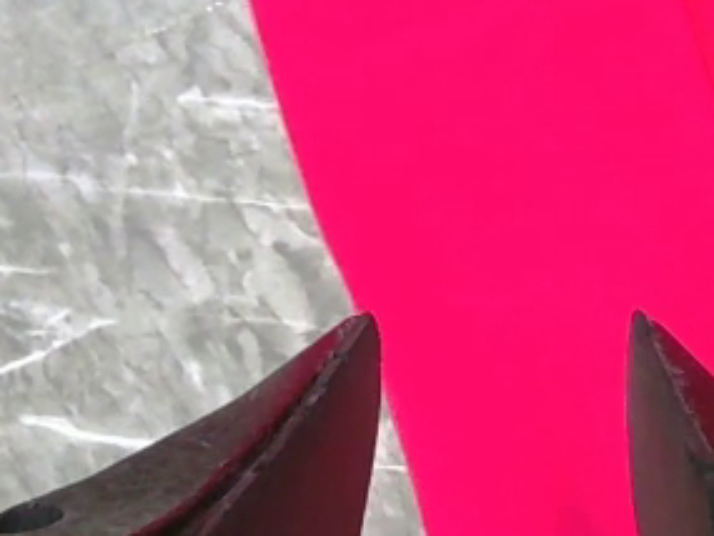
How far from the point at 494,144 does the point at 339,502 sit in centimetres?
15.1

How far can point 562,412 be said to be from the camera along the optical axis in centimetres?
25.9

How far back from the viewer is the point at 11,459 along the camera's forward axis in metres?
0.345

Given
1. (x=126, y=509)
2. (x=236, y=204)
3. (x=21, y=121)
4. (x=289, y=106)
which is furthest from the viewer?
(x=21, y=121)

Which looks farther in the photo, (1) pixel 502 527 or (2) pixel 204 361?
(2) pixel 204 361

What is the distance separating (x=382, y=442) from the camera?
29.5cm

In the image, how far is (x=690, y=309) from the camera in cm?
24.5

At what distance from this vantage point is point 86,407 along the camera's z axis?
1.086 feet

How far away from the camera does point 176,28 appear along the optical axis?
297 mm

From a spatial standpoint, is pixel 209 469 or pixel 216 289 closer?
pixel 209 469

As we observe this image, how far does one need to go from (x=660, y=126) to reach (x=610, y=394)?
71 mm

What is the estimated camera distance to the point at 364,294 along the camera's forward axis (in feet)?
0.904

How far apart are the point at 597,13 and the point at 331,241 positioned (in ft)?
0.312

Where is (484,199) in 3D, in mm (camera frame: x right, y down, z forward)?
(34, -18, 259)

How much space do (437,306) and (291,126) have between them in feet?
0.210

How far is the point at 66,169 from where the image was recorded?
0.319m

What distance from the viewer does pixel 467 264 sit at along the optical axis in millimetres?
264

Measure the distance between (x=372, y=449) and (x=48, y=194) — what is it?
0.208m

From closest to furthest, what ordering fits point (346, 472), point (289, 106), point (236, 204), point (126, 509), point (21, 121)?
point (126, 509) < point (346, 472) < point (289, 106) < point (236, 204) < point (21, 121)

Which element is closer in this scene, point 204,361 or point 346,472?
point 346,472

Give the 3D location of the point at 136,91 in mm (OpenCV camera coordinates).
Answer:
(-64, -53, 305)

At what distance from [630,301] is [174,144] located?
0.142 metres

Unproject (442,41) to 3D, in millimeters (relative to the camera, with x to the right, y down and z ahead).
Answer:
(22, -60, 257)
